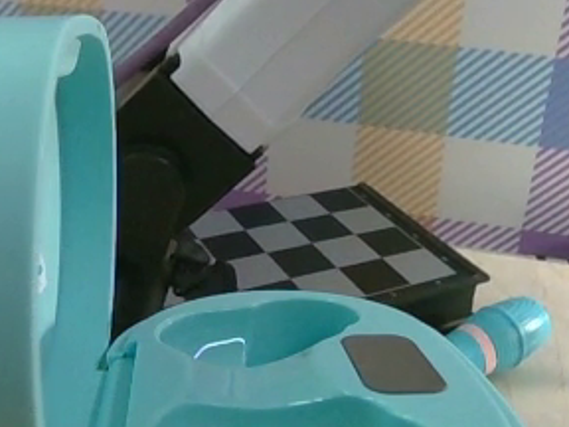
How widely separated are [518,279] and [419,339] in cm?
60.1

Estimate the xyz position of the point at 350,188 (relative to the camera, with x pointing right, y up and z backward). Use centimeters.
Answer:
(6.0, 2.3, -70.6)

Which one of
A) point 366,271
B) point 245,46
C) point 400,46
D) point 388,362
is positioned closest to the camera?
point 388,362

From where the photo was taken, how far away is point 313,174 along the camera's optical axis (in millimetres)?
796

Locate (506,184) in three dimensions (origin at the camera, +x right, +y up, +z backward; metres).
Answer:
(0.218, 0.028, -0.757)

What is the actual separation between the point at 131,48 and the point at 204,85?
1.623 feet

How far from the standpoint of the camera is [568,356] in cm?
56.6

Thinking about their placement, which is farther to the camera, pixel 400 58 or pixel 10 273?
pixel 400 58

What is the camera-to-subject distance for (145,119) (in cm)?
31.7

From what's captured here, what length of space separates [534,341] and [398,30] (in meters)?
0.323

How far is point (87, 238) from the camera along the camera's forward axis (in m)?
0.094

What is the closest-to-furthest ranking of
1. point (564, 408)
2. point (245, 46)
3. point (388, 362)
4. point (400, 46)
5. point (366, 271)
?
point (388, 362)
point (245, 46)
point (564, 408)
point (366, 271)
point (400, 46)

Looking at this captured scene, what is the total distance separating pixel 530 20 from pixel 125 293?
0.490 m

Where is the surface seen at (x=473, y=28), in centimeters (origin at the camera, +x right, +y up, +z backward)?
(17.3, 16.9, -70.0)

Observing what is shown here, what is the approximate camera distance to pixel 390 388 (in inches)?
2.92

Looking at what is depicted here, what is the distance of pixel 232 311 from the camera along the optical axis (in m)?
0.097

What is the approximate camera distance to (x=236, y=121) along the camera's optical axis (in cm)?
32.0

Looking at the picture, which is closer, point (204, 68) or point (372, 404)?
point (372, 404)

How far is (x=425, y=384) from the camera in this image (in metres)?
0.076

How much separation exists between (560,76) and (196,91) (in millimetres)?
490

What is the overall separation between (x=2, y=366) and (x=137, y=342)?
0.105ft

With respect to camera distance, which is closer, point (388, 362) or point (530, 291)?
point (388, 362)

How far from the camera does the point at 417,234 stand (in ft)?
2.086
